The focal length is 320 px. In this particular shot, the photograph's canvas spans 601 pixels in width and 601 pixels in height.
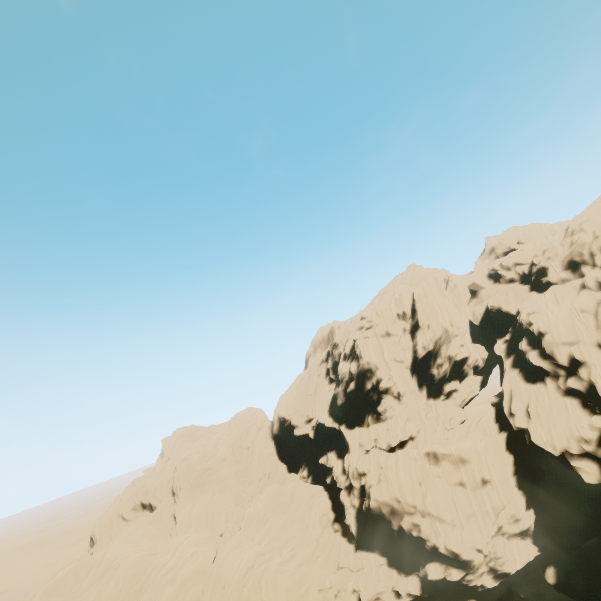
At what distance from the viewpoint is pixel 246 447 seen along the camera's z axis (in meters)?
66.6

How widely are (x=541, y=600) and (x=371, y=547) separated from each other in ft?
61.2

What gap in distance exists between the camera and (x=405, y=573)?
39857 mm

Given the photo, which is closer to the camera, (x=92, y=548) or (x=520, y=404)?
(x=520, y=404)

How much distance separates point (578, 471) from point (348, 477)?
87.8 feet

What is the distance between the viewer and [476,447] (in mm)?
39214

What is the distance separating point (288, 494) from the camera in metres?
52.5

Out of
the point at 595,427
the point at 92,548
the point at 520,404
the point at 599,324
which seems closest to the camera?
the point at 595,427

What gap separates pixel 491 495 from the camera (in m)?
37.3

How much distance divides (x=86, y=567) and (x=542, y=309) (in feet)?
236

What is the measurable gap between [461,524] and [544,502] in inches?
370

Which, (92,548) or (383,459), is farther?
(92,548)

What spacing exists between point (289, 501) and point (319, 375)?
22.8 m

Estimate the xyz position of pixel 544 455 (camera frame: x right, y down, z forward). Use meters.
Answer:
(28.46, 18.16, 37.17)

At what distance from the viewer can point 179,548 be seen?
146 ft

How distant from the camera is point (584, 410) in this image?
1345 inches

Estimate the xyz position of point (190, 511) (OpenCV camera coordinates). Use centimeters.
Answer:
(-1807, 3485, 5210)

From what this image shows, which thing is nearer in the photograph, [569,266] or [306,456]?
[569,266]

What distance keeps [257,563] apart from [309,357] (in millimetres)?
39730

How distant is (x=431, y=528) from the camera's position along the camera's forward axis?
37346 mm

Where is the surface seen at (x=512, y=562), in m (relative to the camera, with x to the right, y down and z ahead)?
(23.21, 28.79, 34.68)

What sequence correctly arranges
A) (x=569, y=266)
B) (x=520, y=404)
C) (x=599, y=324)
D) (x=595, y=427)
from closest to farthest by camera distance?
(x=595, y=427), (x=599, y=324), (x=520, y=404), (x=569, y=266)

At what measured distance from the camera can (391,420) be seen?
45827 mm
